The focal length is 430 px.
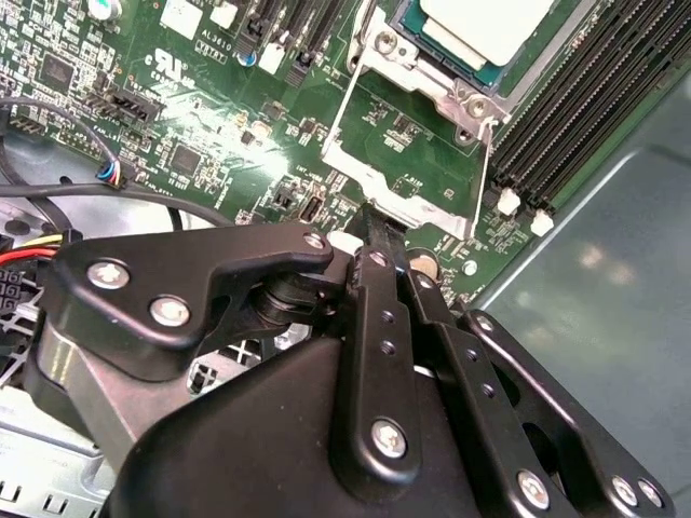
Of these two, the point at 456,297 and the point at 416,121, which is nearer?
the point at 416,121

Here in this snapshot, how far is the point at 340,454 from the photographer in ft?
0.199

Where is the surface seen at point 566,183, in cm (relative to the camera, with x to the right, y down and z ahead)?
(10.2, -3.3, 19.5)

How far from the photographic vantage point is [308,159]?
0.631 ft

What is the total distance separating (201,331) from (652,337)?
156 mm

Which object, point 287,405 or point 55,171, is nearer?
point 287,405

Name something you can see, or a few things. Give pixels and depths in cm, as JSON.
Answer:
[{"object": "cpu cover", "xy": [373, 188], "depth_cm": 19.9}]

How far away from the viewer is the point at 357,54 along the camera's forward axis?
0.556 feet

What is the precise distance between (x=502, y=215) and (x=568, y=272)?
0.040 meters

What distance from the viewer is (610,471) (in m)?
0.083

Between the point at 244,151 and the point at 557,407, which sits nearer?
the point at 557,407

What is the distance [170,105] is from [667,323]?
0.678ft

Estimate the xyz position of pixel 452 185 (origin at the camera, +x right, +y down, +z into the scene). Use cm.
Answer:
(5.1, -3.4, 20.0)

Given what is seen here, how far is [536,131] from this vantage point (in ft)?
0.613

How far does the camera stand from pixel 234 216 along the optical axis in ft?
0.675

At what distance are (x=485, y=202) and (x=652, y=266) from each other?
70mm

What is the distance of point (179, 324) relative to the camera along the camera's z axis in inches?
2.69

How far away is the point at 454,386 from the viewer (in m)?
0.085
